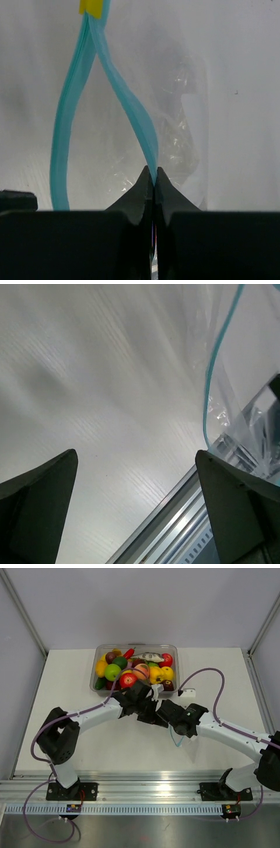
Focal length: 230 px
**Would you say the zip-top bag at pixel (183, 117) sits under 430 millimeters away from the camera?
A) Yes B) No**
A)

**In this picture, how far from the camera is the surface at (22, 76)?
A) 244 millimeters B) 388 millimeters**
A)

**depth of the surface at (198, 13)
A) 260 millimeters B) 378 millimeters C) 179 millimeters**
A)

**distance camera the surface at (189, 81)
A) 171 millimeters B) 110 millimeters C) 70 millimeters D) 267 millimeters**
D)

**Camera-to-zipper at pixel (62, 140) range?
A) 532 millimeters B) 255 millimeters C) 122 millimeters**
B)

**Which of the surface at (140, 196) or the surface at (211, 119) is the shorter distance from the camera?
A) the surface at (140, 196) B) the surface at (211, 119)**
A)

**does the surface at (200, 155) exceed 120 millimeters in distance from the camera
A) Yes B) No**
A)

